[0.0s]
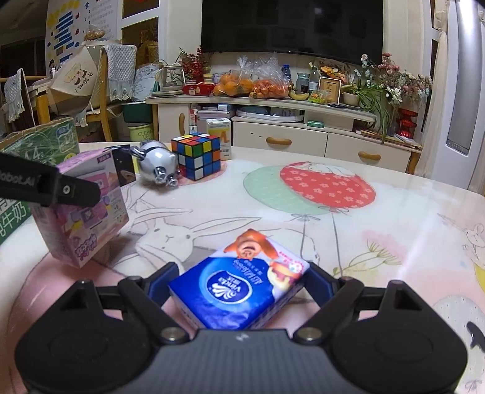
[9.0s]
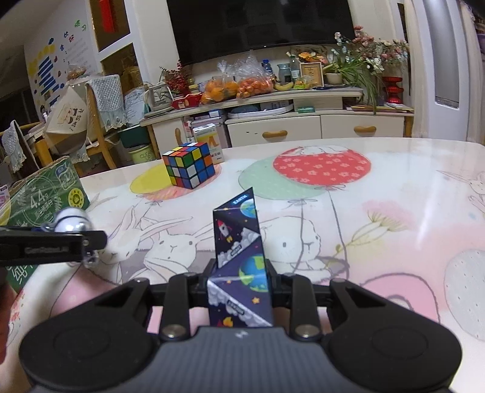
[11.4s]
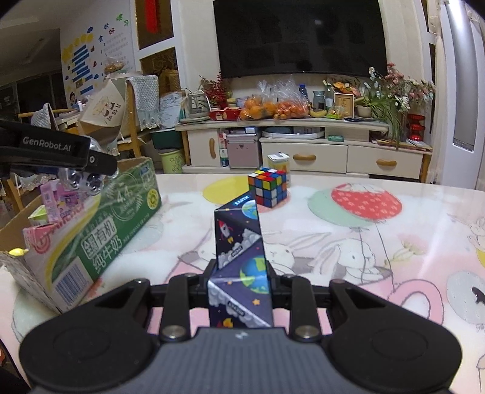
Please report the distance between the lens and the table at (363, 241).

10.4 in.

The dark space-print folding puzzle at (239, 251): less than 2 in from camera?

No.

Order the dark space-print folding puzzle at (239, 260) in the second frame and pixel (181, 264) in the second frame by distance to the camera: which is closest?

The dark space-print folding puzzle at (239, 260) in the second frame.

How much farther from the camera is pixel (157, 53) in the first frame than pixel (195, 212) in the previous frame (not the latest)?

43.5 in.

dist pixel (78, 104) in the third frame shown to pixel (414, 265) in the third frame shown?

73.6 in.

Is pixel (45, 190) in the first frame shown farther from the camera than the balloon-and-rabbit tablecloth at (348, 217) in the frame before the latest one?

No.

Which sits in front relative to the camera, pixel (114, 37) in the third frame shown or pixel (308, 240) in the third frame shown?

Pixel (308, 240) in the third frame shown.

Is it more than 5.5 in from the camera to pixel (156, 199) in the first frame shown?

Yes.

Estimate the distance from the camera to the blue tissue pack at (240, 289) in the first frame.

4.0 in.

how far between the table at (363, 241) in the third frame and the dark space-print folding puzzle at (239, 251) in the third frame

8.9 in.

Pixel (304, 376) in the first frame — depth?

1.5 in.

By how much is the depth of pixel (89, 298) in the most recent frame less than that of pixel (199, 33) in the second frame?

32.7 in.

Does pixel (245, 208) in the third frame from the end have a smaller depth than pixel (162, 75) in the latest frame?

Yes.

